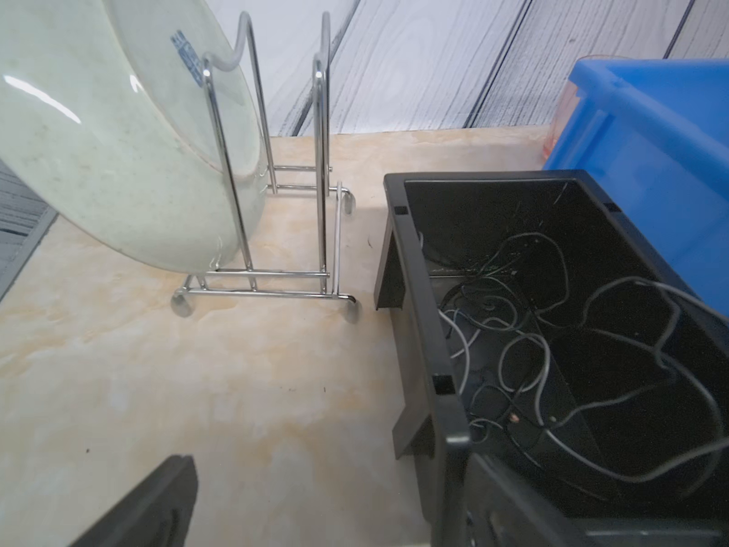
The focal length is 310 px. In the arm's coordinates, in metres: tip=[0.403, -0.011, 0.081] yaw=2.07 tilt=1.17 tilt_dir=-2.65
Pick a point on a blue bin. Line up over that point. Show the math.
Blue bin: at (655, 133)
Going straight down, the gripper lands at: (321, 500)
Offset right in the picture ≈ 0.157 m
Offset up in the picture ≈ 0.121 m
Picture right, in the arm's axes = (cos(yaw), sin(yaw)) = (cos(2.07), sin(2.07)) = (-0.479, 0.878)
Picture up, in the arm's axes = (-sin(yaw), cos(yaw)) = (-0.878, -0.479)
Move = offset right × picture right + offset up × picture up = 0.157 × (-0.479, 0.878) + 0.121 × (-0.878, -0.479) = (-0.181, 0.080) m
Target = tip + move = (0.403, -0.011) + (-0.181, 0.080) = (0.222, 0.069) m
Length of the move = √((-0.181)² + 0.080²) = 0.198 m
Lined up before moving (within 0.02 m)? 0.198 ≥ 0.02, so no
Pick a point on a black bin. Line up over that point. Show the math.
Black bin: at (473, 226)
Going straight down, the gripper lands at: (321, 500)
Offset right in the picture ≈ 0.096 m
Offset up in the picture ≈ 0.128 m
Picture right, in the arm's axes = (cos(yaw), sin(yaw)) = (cos(2.07), sin(2.07)) = (-0.479, 0.878)
Picture up, in the arm's axes = (-sin(yaw), cos(yaw)) = (-0.878, -0.479)
Move = offset right × picture right + offset up × picture up = 0.096 × (-0.479, 0.878) + 0.128 × (-0.878, -0.479) = (-0.158, 0.023) m
Target = tip + move = (0.403, -0.011) + (-0.158, 0.023) = (0.245, 0.012) m
Length of the move = √((-0.158)² + 0.023²) = 0.160 m
Lined up before moving (within 0.02 m)? 0.160 ≥ 0.02, so no
